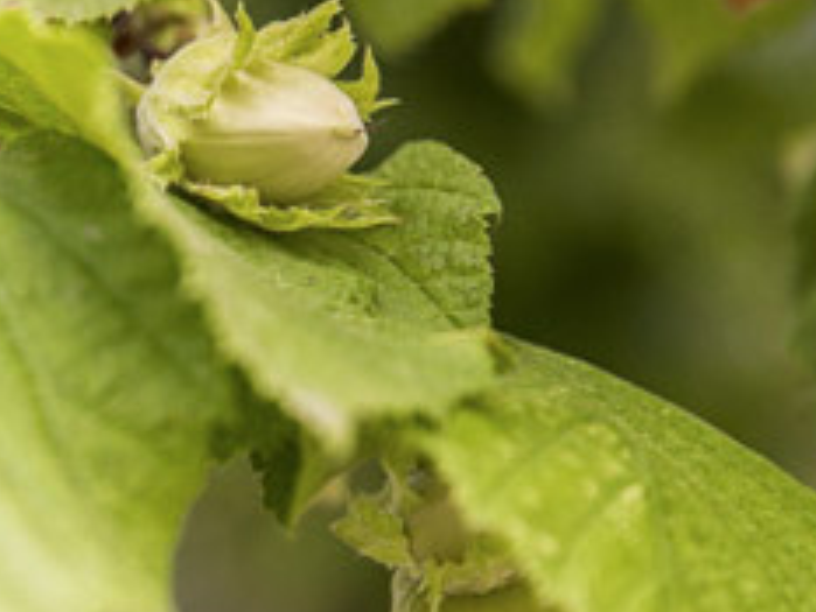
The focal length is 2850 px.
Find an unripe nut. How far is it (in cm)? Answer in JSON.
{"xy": [267, 134], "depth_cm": 22.8}
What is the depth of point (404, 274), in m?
0.230
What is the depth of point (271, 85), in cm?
23.2
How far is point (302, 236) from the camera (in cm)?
23.2
